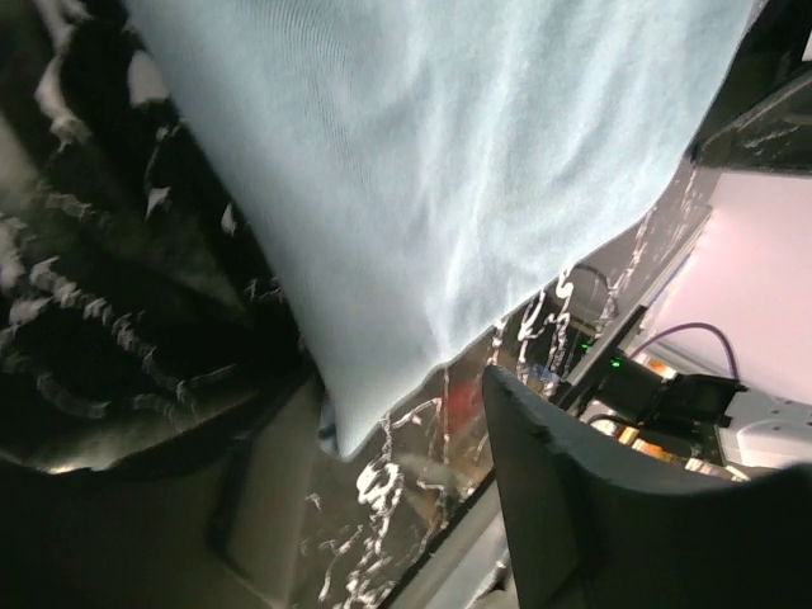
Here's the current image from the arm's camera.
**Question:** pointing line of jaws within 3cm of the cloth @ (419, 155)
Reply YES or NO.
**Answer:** NO

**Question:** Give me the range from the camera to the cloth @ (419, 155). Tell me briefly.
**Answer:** The cloth @ (419, 155) appears at a camera distance of 11.9cm.

